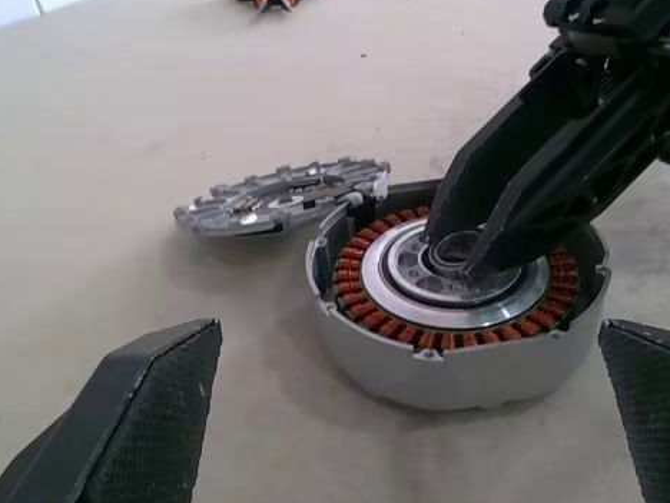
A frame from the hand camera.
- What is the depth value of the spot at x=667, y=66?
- ~14.4 cm
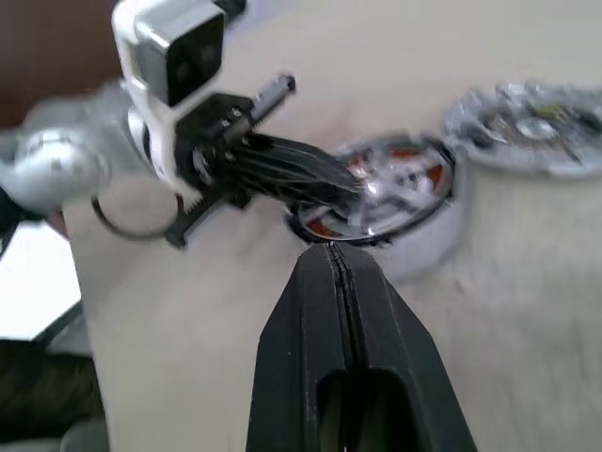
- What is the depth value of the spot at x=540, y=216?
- ~16.7 cm
